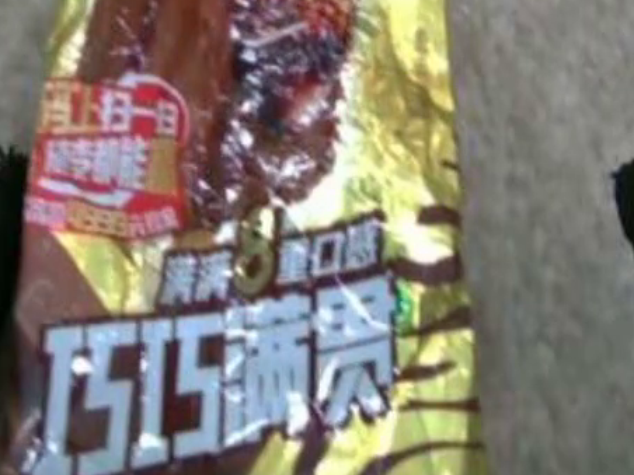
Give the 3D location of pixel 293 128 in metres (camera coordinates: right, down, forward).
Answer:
(-0.004, -0.014, 0.114)

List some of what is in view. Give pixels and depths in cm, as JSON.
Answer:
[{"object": "wrapper", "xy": [253, 135], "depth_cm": 11.2}]

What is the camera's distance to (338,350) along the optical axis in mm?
107

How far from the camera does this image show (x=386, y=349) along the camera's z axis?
109mm

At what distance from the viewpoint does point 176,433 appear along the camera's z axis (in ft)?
0.322

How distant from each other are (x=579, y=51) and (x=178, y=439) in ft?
0.331

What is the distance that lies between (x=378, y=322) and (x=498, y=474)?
3.1 cm

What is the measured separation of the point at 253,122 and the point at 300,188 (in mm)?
11

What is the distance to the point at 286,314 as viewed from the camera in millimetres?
107

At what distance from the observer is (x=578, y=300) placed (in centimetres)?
13.0

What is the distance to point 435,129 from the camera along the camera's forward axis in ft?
0.399

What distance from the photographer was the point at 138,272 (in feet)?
0.338

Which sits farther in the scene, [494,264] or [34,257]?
[494,264]

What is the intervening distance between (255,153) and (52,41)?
3.7cm

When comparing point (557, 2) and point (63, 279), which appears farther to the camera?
point (557, 2)

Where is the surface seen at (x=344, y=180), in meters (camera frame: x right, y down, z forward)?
(0.004, -0.007, 0.114)

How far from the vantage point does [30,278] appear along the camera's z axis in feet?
0.326
